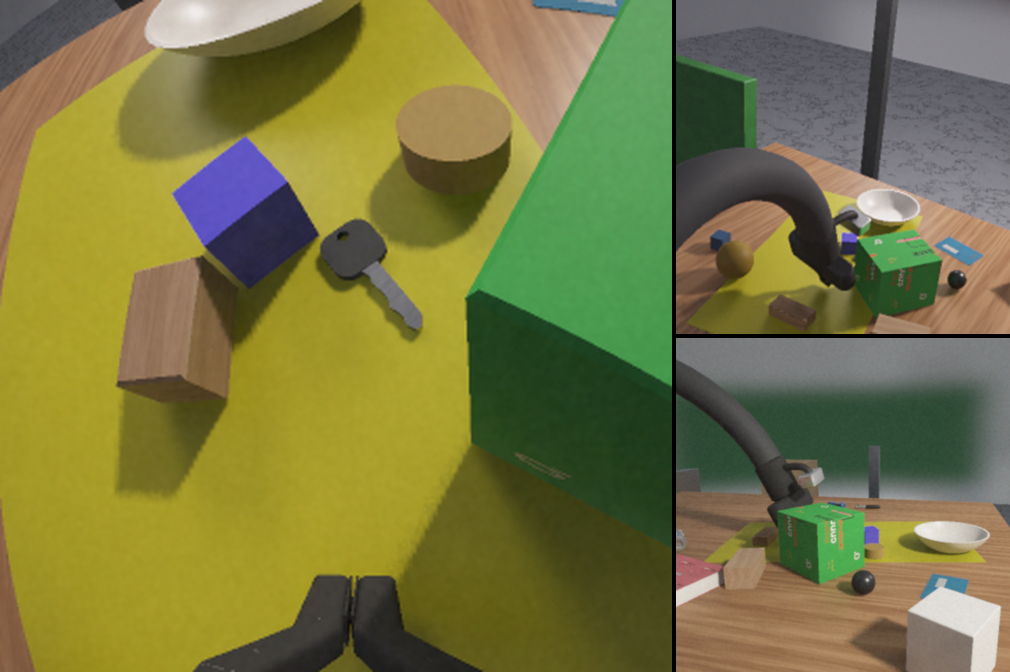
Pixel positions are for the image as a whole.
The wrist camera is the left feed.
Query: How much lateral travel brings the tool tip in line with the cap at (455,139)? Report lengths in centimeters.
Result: Right 3 cm
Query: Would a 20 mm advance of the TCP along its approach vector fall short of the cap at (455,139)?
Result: Yes
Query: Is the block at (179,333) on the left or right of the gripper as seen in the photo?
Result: Left
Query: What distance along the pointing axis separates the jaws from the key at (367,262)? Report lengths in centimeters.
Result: 4 cm
